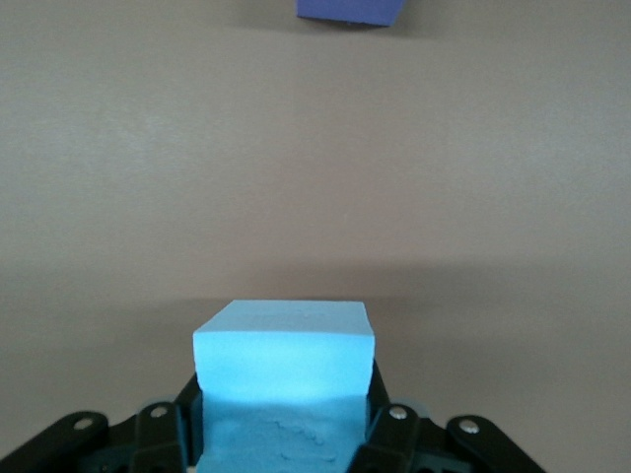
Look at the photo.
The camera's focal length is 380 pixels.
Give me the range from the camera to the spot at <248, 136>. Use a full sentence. The spot at <248, 136> sits 23.5 cm from the camera.
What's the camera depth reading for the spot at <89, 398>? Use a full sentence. Along the camera's viewing axis, the spot at <89, 398> is 23.9 cm out.
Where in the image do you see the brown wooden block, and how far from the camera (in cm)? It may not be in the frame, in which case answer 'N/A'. N/A
